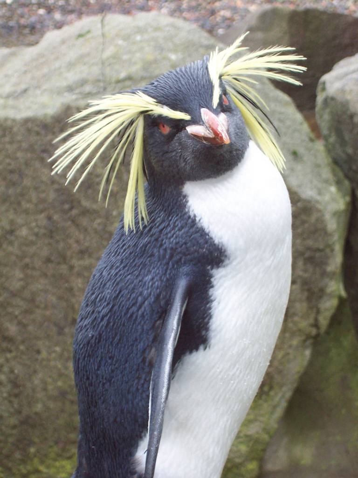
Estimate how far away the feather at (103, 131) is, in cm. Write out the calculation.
Opposite edges: (183, 112), (126, 231)
Real span ≈ 10.3 cm
Span in the image = sqrt((183 - 126)^2 + (231 - 112)^2) = 132 px
Focal length ≈ 1540 px
Depth = focal length * real span / span in the image = 1540 * 10.3 / 132 = 120.2 cm
